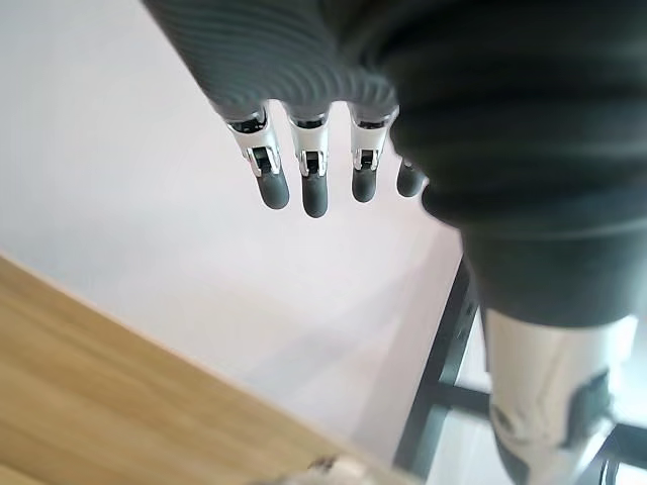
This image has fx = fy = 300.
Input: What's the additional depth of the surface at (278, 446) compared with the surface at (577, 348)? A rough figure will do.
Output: approximately 11 cm
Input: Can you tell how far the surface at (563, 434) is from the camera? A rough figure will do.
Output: approximately 6 cm
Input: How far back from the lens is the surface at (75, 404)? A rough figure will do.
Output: approximately 13 cm
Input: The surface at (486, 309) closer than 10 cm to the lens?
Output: yes
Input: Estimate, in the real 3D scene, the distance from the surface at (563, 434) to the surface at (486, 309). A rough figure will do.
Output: approximately 3 cm
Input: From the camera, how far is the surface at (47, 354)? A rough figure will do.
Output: approximately 13 cm
